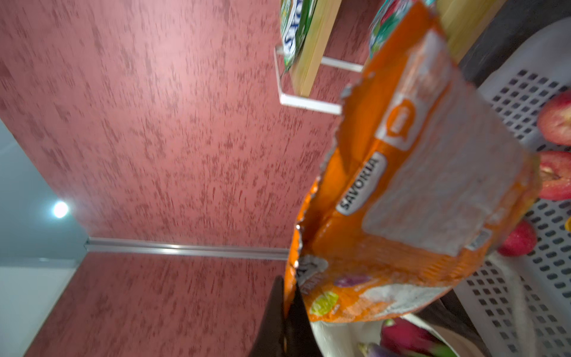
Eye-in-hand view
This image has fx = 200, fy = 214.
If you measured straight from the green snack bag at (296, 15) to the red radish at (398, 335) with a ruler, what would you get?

Around 0.505 meters.

